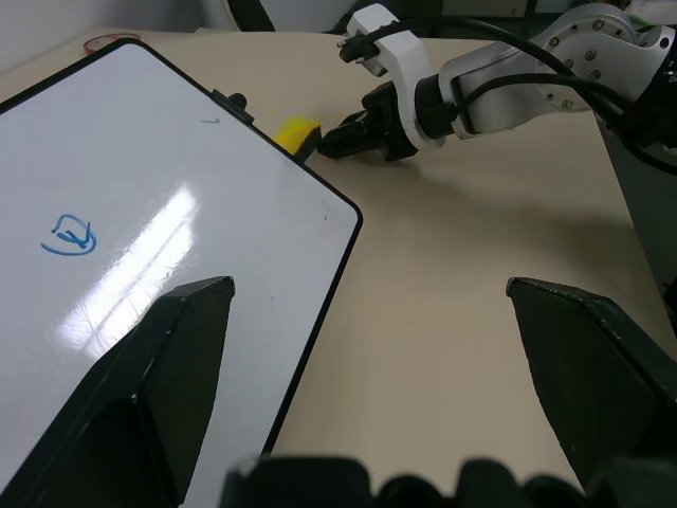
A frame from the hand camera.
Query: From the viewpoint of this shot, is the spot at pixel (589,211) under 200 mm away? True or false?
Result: False.
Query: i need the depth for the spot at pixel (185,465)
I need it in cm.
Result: 7.1 cm.
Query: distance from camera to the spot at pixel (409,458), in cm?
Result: 20.1 cm.
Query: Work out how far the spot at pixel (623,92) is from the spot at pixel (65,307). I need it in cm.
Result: 32.2 cm.
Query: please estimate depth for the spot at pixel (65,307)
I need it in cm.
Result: 18.0 cm.
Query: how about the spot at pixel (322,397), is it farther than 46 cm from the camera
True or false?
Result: False.
